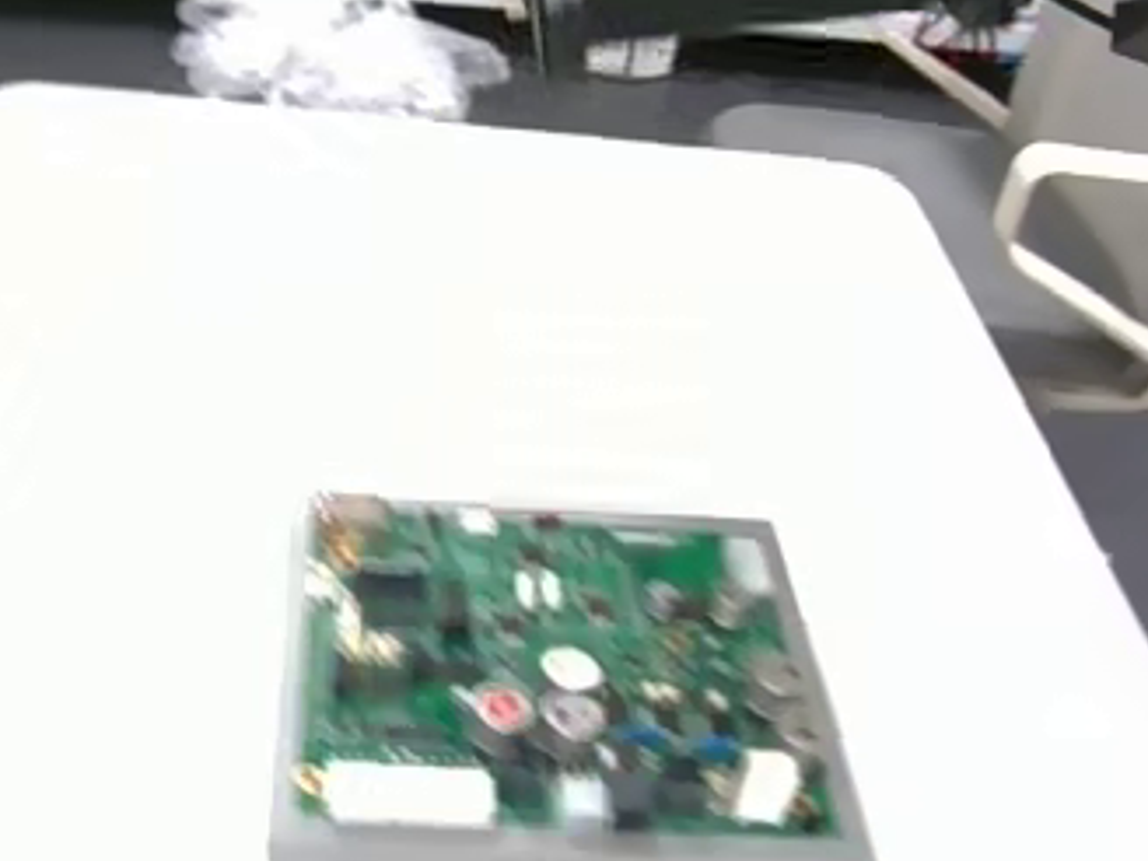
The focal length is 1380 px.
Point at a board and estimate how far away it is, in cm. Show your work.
Position in the image: (442, 691)
Edge pixels: (292, 676), (827, 702)
Apparent size = √((827 − 292)² + (702 − 676)²) = 536 px
Physical size ≈ 18.9 cm
Depth = focal length × physical size ÷ apparent size = 1380 × 18.9 ÷ 536 = 48.7 cm
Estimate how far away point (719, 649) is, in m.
0.500
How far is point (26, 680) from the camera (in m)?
0.638
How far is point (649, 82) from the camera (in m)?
2.563
